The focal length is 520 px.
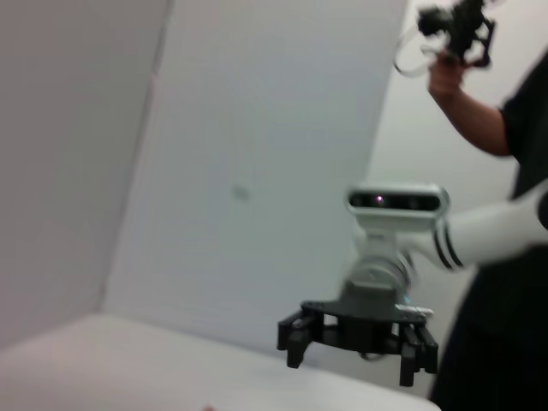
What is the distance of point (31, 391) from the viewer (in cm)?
58.7

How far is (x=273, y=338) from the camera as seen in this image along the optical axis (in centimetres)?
90.0

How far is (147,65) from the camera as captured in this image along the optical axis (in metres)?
0.929

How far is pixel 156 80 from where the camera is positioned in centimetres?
92.8

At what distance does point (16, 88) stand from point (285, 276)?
504 mm

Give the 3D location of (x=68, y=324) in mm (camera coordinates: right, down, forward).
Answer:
(-309, 181, 817)

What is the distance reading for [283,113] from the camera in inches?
35.17

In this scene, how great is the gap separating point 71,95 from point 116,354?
368 mm

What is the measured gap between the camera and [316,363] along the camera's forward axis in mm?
877

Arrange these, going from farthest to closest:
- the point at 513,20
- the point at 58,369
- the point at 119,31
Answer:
the point at 513,20
the point at 119,31
the point at 58,369

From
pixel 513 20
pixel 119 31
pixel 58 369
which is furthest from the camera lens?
pixel 513 20

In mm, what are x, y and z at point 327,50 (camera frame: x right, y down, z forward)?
(99, -263, 879)

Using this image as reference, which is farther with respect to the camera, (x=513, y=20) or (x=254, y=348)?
(x=513, y=20)

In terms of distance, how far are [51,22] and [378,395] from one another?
2.269ft

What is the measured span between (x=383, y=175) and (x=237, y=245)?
2.994 feet

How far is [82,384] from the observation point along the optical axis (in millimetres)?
632

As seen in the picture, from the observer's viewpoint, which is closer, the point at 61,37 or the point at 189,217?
the point at 61,37

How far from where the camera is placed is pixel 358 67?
2.864 feet

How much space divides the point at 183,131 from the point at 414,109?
1.011 m

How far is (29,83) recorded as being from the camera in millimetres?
630

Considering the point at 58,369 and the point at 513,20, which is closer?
the point at 58,369

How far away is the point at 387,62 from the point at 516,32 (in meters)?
1.034

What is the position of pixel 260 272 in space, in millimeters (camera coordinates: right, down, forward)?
(-13, 113, 905)
